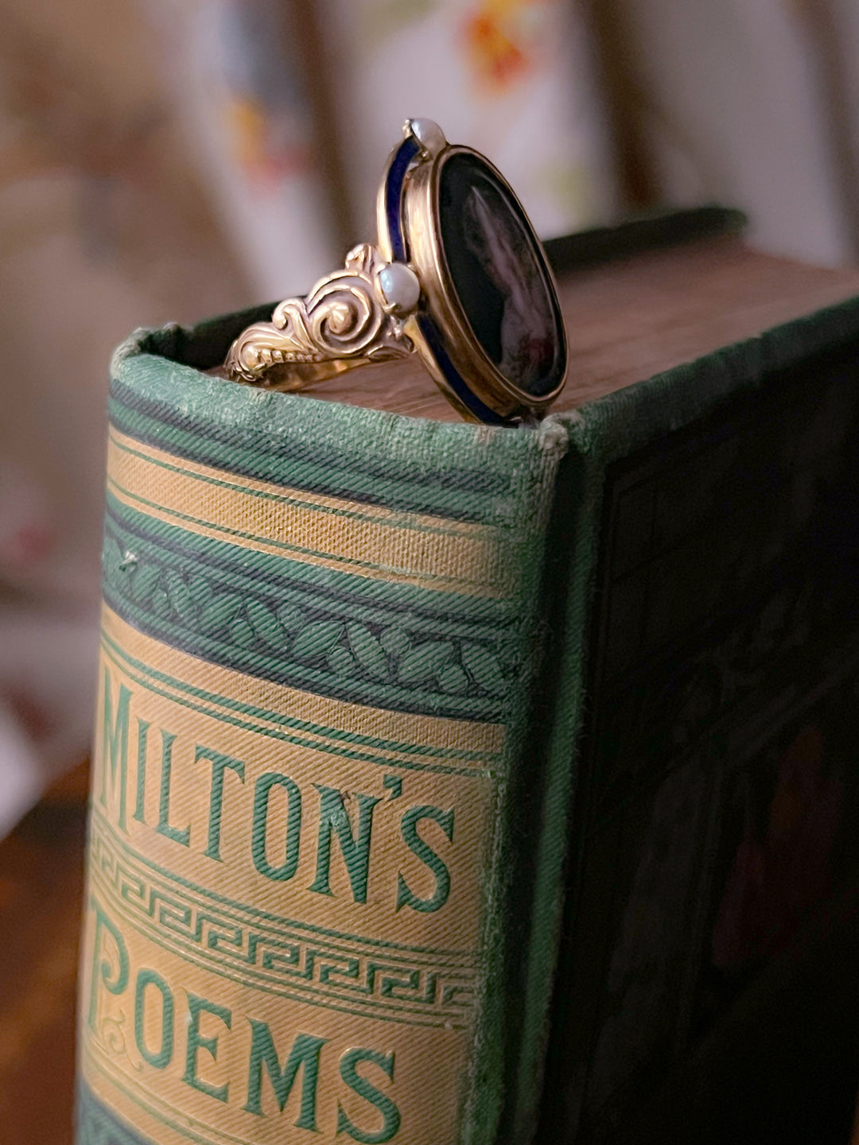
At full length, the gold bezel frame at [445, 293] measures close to 2.1 centimetres.
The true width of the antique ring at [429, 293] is 2.1 centimetres.
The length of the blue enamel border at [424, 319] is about 2.0 centimetres.
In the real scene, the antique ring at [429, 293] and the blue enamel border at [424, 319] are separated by 0.2 centimetres, point to point.
